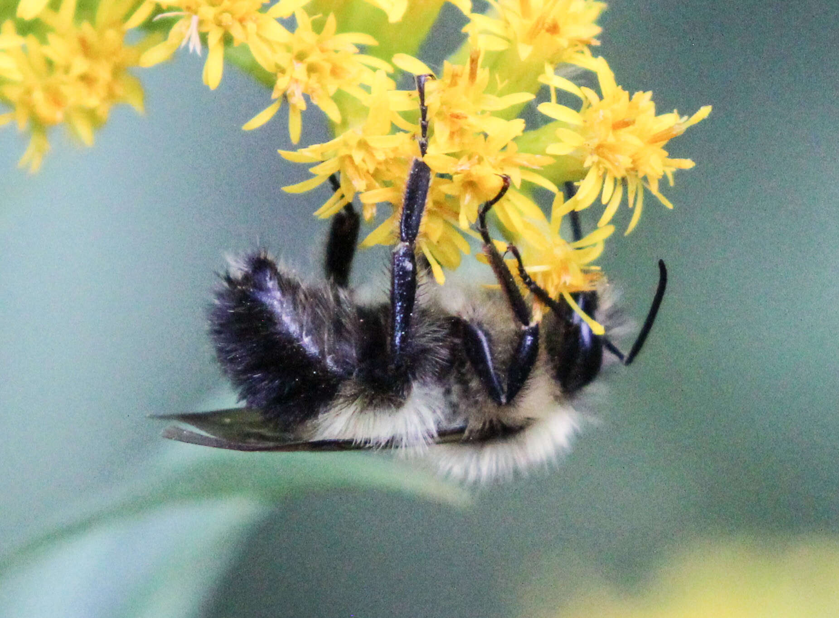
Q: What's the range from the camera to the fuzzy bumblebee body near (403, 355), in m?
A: 0.04 metres
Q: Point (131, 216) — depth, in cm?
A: 5 centimetres
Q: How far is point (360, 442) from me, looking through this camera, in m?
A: 0.04 metres
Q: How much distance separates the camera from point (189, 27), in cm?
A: 3 centimetres
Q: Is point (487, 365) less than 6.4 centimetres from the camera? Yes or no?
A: yes
